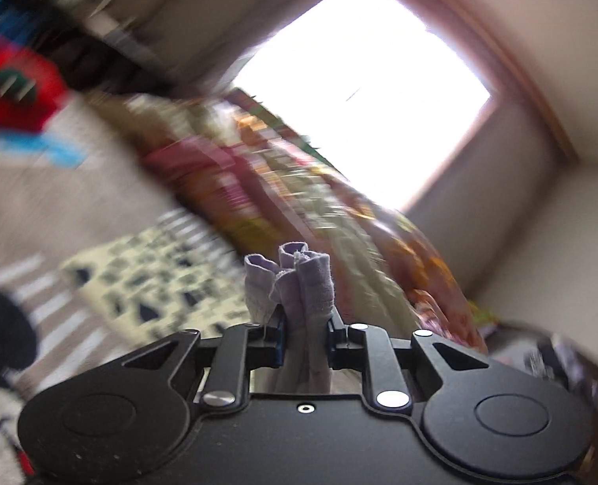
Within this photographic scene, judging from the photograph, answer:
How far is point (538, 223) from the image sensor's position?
5.152ft

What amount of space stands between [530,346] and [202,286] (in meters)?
0.670

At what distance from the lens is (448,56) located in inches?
59.79

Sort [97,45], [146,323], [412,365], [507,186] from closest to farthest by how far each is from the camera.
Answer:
[412,365] → [146,323] → [97,45] → [507,186]

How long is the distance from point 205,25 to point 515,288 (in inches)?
100.38

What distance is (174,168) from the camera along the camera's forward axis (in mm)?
640

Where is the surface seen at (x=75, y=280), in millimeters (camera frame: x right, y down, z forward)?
(-221, 36, 226)

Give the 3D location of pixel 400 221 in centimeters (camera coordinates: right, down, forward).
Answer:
(36.5, -7.7, 101.5)

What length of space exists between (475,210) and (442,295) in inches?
44.64

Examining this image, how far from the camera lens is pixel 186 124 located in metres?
0.786

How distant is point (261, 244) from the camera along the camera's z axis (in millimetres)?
659

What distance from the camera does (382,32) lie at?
58.71 inches

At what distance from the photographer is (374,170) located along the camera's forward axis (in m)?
1.682

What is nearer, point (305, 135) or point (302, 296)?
point (302, 296)

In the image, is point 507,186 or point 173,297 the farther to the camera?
point 507,186

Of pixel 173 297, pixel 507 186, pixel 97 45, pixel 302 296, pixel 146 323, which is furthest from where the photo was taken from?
pixel 507 186

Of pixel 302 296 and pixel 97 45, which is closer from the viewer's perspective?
pixel 302 296

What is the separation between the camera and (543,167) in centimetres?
165.4

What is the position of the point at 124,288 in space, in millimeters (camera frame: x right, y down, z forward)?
(-193, 50, 282)

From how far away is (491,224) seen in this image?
173.0 cm

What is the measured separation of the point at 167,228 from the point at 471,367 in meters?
0.504

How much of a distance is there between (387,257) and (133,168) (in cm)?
74.5

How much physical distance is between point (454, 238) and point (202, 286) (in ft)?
5.763
